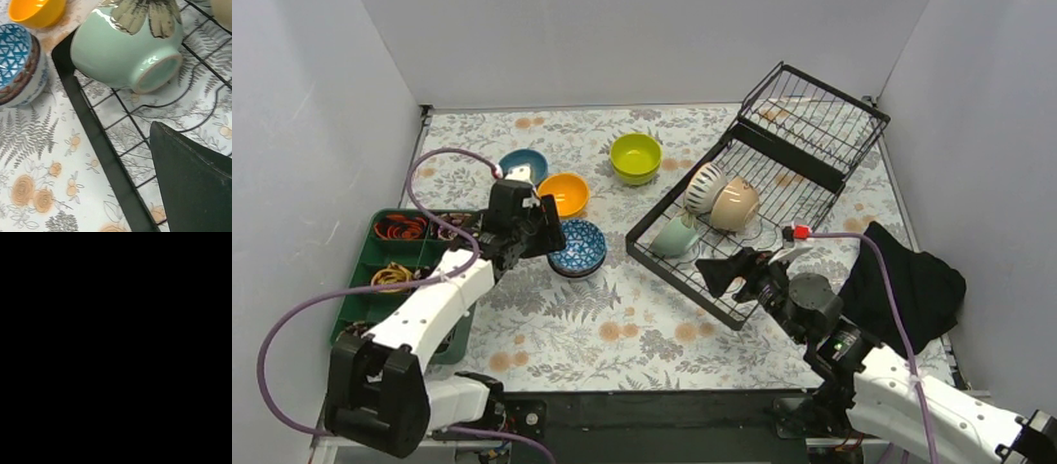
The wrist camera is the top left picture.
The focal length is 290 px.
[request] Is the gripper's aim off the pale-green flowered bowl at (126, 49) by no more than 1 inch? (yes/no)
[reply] No.
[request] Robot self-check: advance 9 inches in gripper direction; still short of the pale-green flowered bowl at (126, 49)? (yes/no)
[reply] No.
